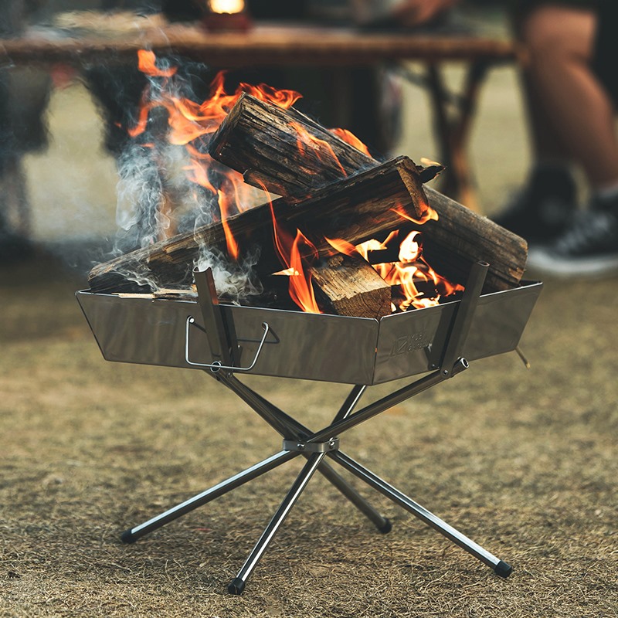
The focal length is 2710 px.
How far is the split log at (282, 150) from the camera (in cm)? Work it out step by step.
Endpoints: (238, 96), (366, 170)
Real size ≈ 14.2 cm
Apparent size = √((366 − 238)² + (170 − 96)²) = 148 px
Depth = focal length × real size / apparent size = 2710 × 14.2 / 148 = 260.0 cm
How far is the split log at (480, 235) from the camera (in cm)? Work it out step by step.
Endpoints: (423, 226), (521, 279)
Real size ≈ 10.9 cm
Apparent size = √((521 − 423)² + (279 − 226)²) = 111 px
Depth = focal length × real size / apparent size = 2710 × 10.9 / 111 = 266.1 cm
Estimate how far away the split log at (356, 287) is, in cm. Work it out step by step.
Endpoints: (313, 286), (390, 287)
Real size ≈ 7.4 cm
Apparent size = √((390 − 313)² + (287 − 286)²) = 77 px
Depth = focal length × real size / apparent size = 2710 × 7.4 / 77 = 260.4 cm
